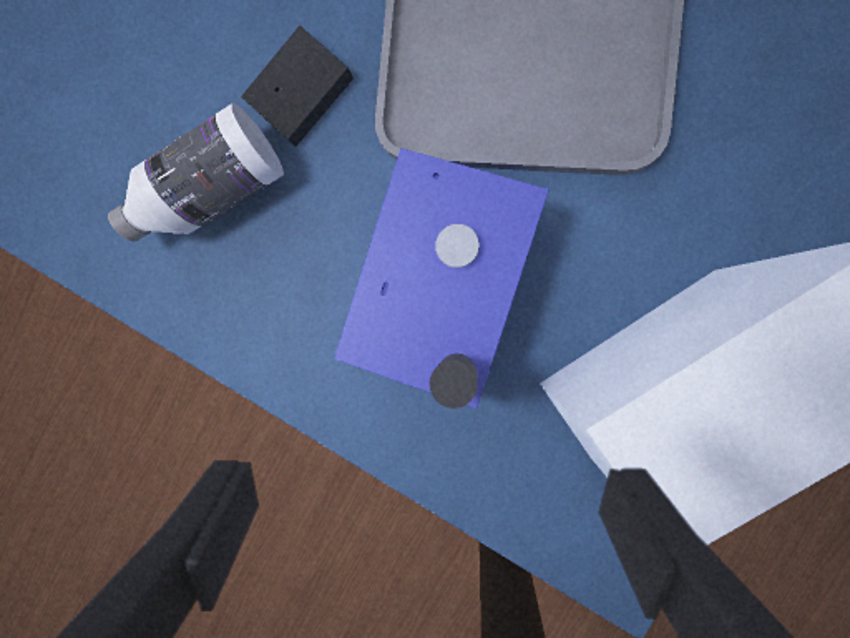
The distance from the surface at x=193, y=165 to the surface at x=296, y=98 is 10.6 centimeters.
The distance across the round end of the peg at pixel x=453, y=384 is 2.9 centimeters.
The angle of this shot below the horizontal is 83 deg.
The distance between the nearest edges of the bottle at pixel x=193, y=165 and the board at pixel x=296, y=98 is 0.8 centimeters.
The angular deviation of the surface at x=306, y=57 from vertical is 90 deg.
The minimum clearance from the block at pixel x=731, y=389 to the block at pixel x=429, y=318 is 4.7 centimeters.
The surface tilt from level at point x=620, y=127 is 0 deg.
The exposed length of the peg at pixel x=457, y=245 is 0.6 centimeters.
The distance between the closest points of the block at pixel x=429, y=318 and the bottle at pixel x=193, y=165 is 10.3 centimeters.
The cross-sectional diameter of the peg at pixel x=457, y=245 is 3.1 centimeters.
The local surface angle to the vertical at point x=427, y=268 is 90 deg.
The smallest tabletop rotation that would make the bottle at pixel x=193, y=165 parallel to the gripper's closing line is 30 deg.
